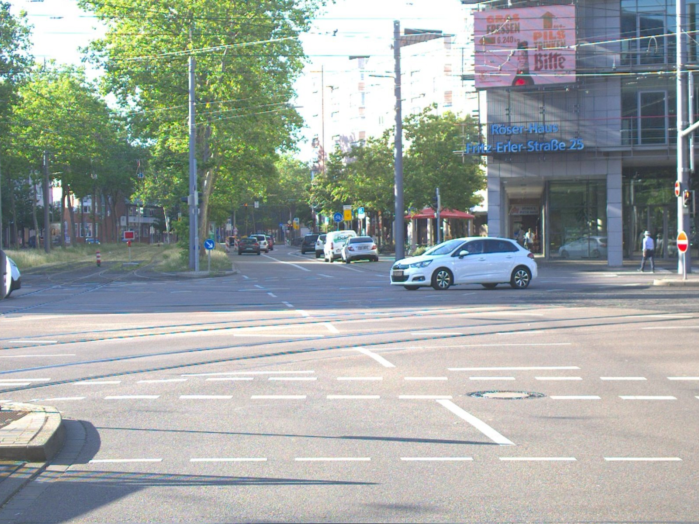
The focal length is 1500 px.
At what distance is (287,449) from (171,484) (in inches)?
69.2

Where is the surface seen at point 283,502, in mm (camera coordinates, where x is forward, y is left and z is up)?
(8680, 383, -1386)

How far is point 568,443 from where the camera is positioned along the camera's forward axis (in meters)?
11.2

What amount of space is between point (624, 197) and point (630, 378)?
155 ft

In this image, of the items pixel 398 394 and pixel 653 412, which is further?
pixel 398 394

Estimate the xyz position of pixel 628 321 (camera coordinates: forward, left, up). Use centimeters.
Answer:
(2601, -483, -103)

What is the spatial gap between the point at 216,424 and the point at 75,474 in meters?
2.70

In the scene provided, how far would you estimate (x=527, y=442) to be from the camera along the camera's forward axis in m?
11.3

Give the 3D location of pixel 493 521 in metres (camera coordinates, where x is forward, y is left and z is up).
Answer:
(8.20, -0.79, -1.41)

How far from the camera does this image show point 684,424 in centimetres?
1239

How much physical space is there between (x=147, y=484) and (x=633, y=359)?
10168 millimetres

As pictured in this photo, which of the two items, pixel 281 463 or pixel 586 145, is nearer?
pixel 281 463

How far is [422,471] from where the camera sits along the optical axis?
390 inches

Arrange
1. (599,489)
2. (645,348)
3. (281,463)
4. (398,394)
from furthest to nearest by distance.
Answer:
(645,348)
(398,394)
(281,463)
(599,489)

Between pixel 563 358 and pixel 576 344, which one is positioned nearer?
pixel 563 358

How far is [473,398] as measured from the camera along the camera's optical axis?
14296mm

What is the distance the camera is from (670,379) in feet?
52.5

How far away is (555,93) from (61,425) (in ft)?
174

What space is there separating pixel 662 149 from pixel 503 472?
5348cm

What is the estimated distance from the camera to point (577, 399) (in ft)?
46.4

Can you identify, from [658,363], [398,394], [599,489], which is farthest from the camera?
[658,363]

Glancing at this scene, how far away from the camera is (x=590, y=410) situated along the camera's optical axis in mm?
13377

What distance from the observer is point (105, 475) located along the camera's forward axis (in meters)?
9.70
